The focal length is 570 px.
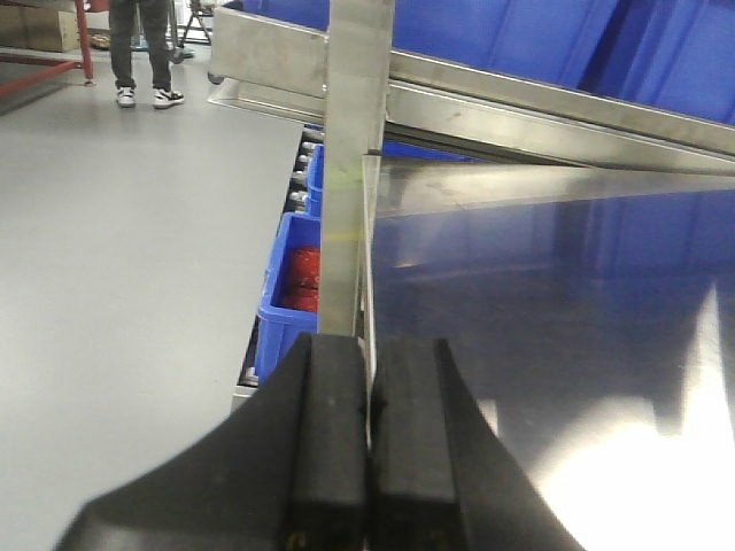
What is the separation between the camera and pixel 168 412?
1.285m

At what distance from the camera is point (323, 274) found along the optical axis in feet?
2.253

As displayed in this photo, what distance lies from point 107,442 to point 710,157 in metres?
1.179

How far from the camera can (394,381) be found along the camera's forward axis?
98 millimetres

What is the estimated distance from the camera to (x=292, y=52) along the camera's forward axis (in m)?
0.614

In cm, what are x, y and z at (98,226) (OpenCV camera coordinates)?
(-82.7, -8.0, 186.5)

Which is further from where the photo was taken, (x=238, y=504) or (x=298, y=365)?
(x=298, y=365)

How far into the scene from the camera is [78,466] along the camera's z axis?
113.8 centimetres

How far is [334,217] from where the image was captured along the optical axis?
25.79 inches

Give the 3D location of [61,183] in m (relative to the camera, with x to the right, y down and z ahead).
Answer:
(-1.090, -0.256, 2.153)

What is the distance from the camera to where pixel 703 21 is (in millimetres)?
630

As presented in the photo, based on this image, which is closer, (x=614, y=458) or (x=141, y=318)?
(x=614, y=458)

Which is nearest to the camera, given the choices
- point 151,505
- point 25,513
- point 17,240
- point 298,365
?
point 151,505

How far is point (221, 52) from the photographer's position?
2.016 ft

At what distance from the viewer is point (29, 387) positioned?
4.253 ft

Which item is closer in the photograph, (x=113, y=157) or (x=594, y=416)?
(x=594, y=416)

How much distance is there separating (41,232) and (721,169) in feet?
5.922

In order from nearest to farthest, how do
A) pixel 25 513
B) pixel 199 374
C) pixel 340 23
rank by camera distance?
1. pixel 340 23
2. pixel 25 513
3. pixel 199 374

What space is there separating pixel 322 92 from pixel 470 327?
38.4cm

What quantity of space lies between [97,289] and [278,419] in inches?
63.26

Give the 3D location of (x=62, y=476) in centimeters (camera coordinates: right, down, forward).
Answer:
(-56.0, 43.7, 111.1)

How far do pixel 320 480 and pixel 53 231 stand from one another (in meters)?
1.978

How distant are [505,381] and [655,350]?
0.098m
